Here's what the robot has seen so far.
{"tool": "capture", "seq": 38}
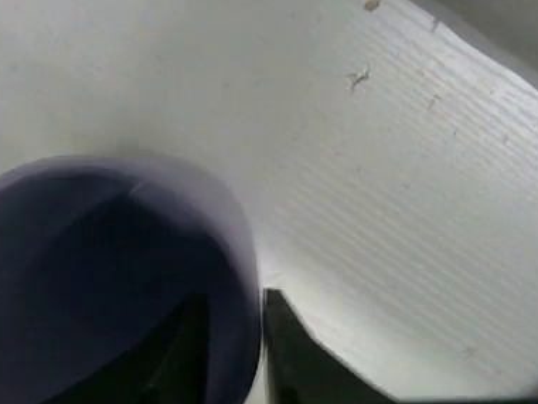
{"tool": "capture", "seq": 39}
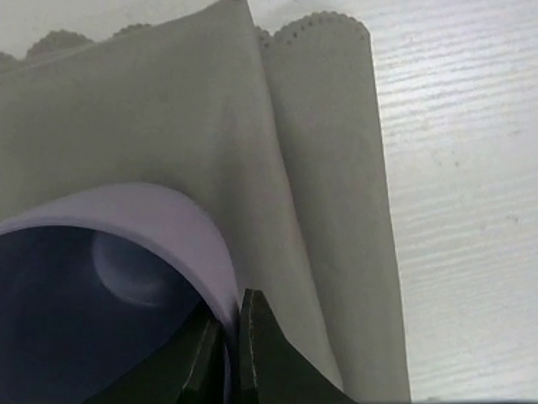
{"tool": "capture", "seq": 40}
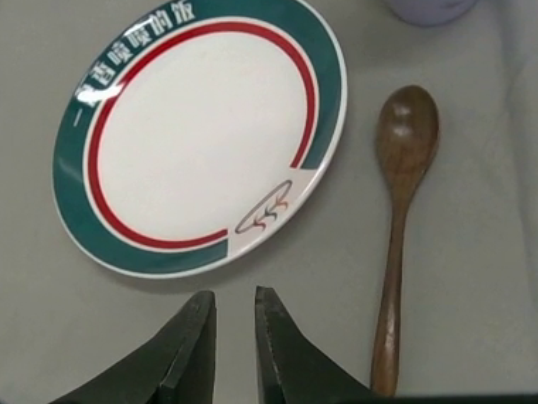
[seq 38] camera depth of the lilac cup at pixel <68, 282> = 0.183 m
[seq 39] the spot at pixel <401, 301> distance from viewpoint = 0.237 m
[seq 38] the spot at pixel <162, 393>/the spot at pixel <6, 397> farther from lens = The spot at pixel <6, 397>
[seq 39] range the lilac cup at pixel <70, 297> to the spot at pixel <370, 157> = 0.121 m
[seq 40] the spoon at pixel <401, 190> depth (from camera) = 0.282 m
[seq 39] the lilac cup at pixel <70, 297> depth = 0.177 m
